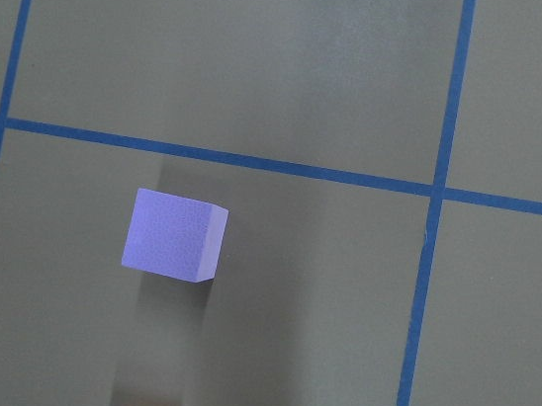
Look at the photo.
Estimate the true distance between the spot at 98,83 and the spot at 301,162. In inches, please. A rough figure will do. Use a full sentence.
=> The direct distance between the spot at 98,83 and the spot at 301,162 works out to 8 inches.
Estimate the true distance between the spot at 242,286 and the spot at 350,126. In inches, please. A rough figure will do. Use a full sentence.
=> The direct distance between the spot at 242,286 and the spot at 350,126 works out to 7 inches.
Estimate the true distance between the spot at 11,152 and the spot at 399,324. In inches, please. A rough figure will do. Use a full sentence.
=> The direct distance between the spot at 11,152 and the spot at 399,324 works out to 15 inches.
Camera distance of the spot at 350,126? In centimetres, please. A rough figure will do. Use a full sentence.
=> Relative to the camera, the spot at 350,126 sits at a depth of 40 centimetres.
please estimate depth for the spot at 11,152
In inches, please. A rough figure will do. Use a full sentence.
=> The z-distance from the camera to the spot at 11,152 is 17 inches.
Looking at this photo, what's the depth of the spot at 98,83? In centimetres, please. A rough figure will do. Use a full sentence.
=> The distance from the camera to the spot at 98,83 is 42 centimetres.
